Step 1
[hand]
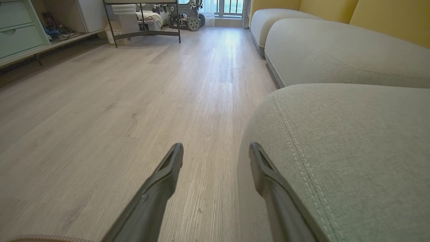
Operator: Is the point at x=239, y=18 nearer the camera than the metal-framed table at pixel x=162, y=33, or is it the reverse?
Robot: metal-framed table at pixel x=162, y=33
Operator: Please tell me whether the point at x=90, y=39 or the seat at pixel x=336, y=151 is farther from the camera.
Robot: point at x=90, y=39
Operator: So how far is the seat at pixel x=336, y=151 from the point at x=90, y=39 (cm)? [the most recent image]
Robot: 291.4
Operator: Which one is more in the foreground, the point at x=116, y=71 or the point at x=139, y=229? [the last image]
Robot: point at x=139, y=229
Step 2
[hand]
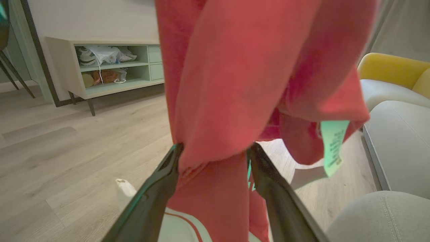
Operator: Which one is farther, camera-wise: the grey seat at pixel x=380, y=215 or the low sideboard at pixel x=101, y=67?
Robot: low sideboard
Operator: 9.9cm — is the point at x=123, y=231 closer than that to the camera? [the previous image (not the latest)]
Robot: Yes.
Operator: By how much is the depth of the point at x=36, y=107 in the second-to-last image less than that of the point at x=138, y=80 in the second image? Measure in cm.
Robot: 67.0
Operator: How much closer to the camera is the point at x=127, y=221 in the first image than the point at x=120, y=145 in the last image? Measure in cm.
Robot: 92.5
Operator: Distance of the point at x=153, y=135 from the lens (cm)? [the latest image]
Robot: 110.2
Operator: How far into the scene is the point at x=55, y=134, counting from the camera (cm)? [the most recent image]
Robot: 102.2
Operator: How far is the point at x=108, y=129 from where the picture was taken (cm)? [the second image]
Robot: 113.4
